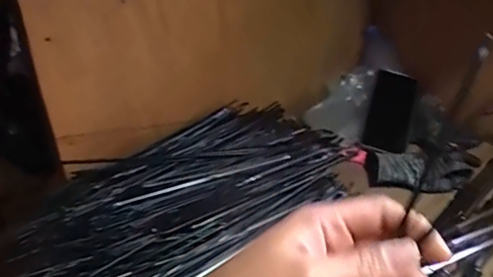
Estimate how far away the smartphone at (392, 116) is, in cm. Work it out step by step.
Edge pixels: (399, 73), (381, 149)
Physical size across the view ≈ 12.6 cm
Size in pixels = √((399 - 381)² + (149 - 73)²) = 78 px
Focal length ≈ 460 px
Distance = focal length × physical size / size in pixels = 460 × 12.6 / 78 = 74.3 cm
